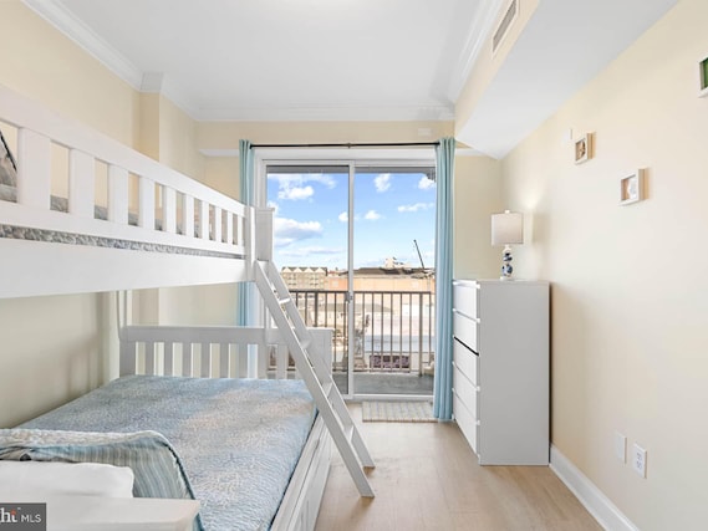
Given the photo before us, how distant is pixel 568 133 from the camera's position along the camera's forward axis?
8.32ft

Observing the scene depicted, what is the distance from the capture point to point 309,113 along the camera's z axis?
148 inches

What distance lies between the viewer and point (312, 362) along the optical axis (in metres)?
2.73

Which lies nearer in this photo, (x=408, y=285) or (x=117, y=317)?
(x=117, y=317)

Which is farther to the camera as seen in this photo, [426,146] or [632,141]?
[426,146]

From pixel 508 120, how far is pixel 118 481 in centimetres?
288

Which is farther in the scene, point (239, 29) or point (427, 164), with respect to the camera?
point (427, 164)

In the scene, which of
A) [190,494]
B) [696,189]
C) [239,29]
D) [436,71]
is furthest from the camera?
[436,71]

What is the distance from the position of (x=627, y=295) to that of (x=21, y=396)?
292 centimetres

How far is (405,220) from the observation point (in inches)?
164

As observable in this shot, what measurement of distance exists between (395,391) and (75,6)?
11.9 feet

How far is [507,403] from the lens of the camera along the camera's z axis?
2.74 m

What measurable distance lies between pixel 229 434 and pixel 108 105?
232cm

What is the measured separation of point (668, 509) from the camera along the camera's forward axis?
1672mm

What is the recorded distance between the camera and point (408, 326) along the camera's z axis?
448cm

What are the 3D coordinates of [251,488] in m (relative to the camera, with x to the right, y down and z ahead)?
(-0.31, 0.68, 1.36)

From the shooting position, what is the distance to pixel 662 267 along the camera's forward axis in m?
1.71

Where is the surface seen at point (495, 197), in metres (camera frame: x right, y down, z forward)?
(1.23, -0.59, 3.87)

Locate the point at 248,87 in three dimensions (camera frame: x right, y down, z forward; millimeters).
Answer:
(-796, -1338, 3366)

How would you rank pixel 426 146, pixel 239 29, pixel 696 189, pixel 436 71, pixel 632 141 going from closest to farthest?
1. pixel 696 189
2. pixel 632 141
3. pixel 239 29
4. pixel 436 71
5. pixel 426 146

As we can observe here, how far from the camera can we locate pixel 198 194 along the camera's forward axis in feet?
5.97

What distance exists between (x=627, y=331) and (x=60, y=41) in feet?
10.7

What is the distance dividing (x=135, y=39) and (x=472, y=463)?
331 cm
